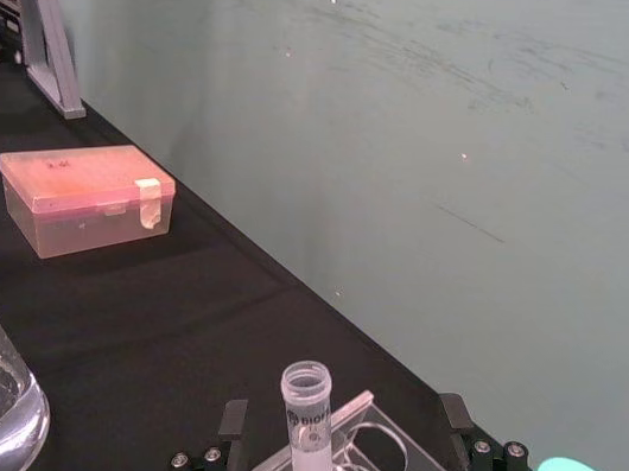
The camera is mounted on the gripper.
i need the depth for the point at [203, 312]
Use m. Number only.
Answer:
0.361
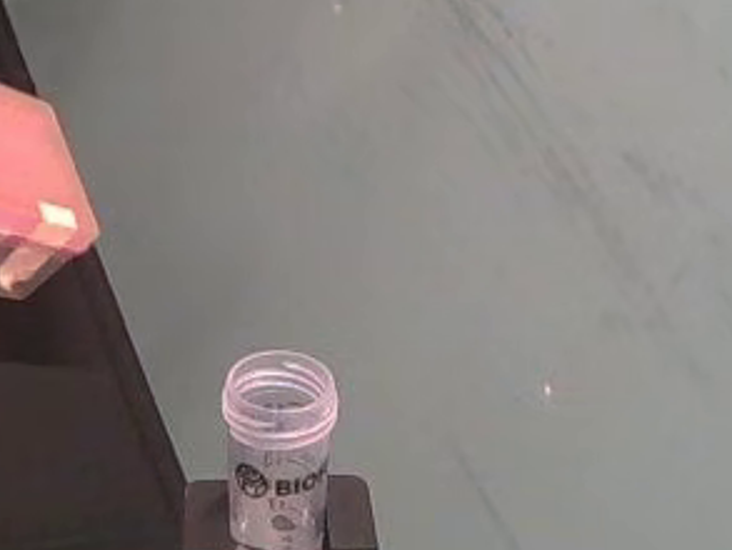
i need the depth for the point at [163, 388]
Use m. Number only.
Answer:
0.928
